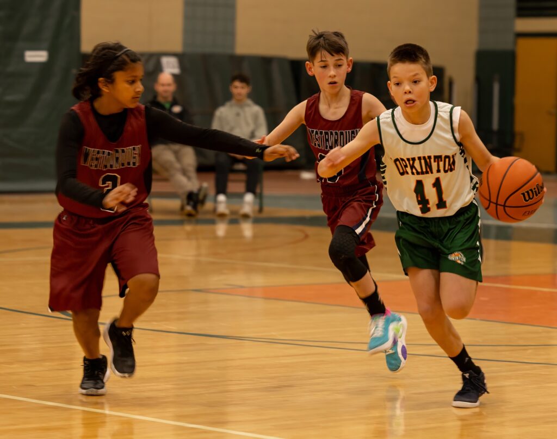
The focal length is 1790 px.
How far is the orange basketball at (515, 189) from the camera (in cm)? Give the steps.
Opposite edges: (478, 190), (545, 190)
Real span ≈ 27.4 cm
Apparent span = 545 - 478 = 67 px
Depth = focal length × real span / apparent span = 1790 × 27.4 / 67 = 732.0 cm
